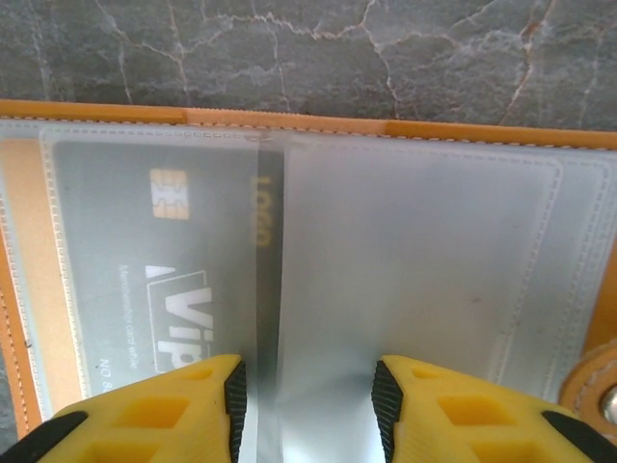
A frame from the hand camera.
<question>Which way, and how far, should the hand shift sideways to be centered on the VIP card located at 164,280? Tell me briefly.</question>
<answer>Roughly 3.5 centimeters left.</answer>
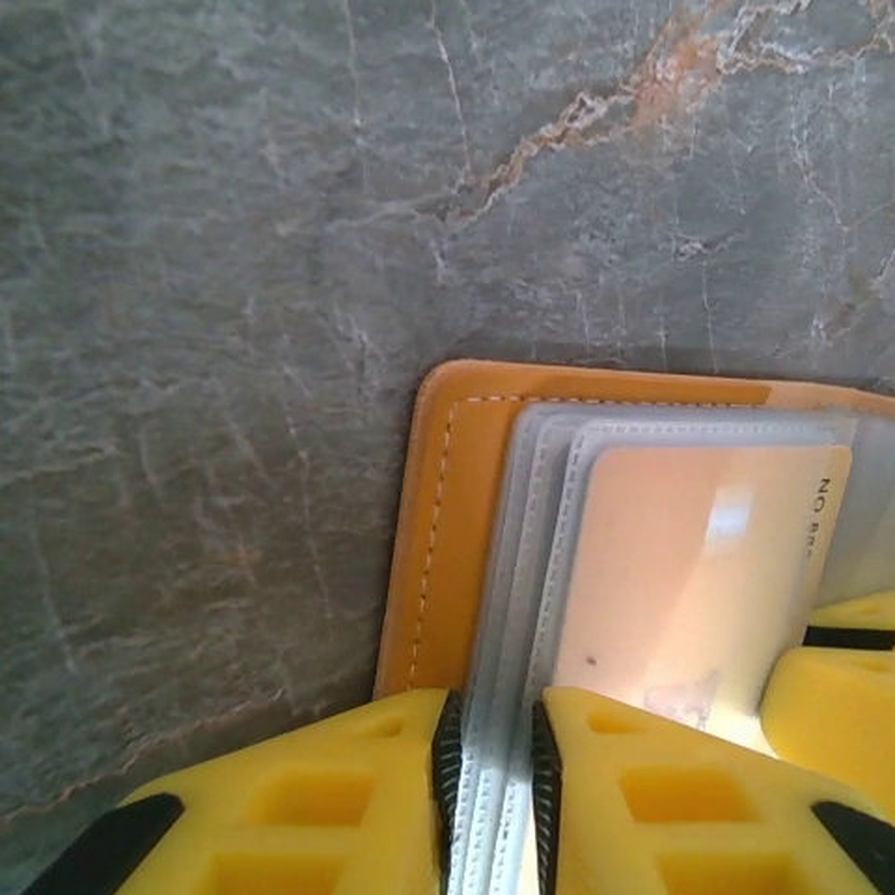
<question>Which way, and how far, should the hand shift sideways to be centered on the stacked sleeves located at 511,560? Tell me briefly.</question>
<answer>Roughly 0.2 centimeters right.</answer>
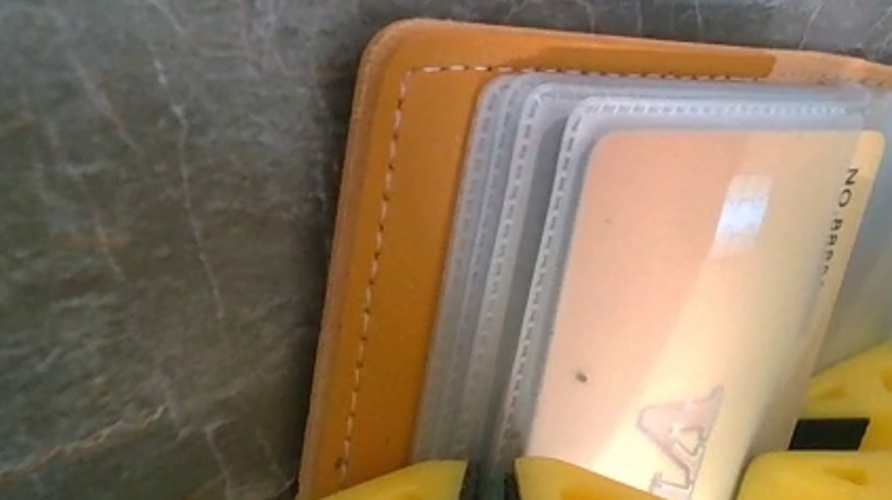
<question>Which way, and how far, should the hand shift sideways to be centered on the card holder located at 382,271? Tell me briefly.</question>
<answer>Roughly 1.0 centimeters left.</answer>
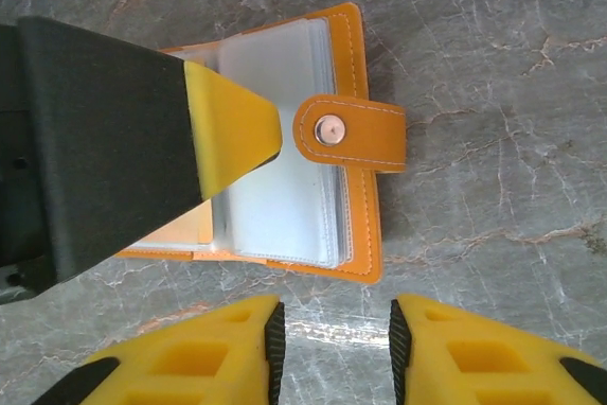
<question>Which way, and how far, should the hand shift sideways to be centered on the holder located at 358,235? Tell me briefly.</question>
<answer>Roughly 0.8 centimeters right.</answer>
